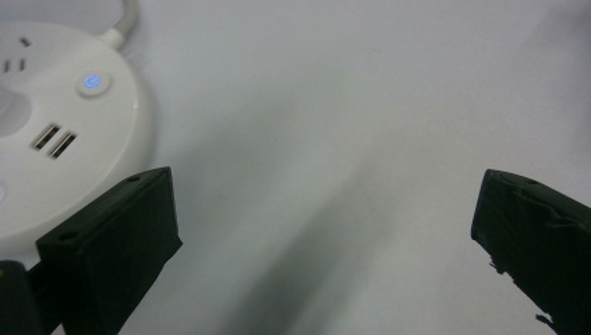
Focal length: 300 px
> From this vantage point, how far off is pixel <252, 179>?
0.171 metres
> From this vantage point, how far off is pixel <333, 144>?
0.185 metres
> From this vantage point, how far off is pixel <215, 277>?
0.149 metres
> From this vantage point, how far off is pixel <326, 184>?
0.175 metres
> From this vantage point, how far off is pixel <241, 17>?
0.216 metres
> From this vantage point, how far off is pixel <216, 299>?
0.145 metres
